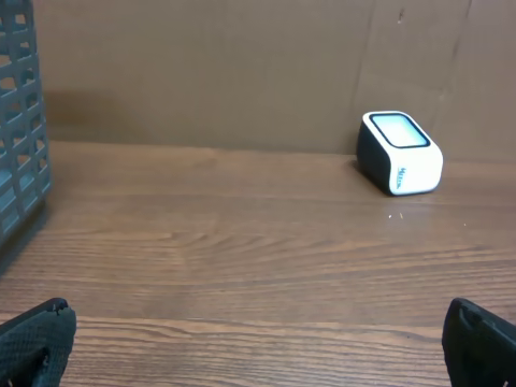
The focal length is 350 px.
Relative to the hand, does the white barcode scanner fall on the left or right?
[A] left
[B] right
[B] right

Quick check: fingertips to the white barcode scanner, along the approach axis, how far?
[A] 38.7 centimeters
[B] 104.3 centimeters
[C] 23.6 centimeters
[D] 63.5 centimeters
[A] 38.7 centimeters

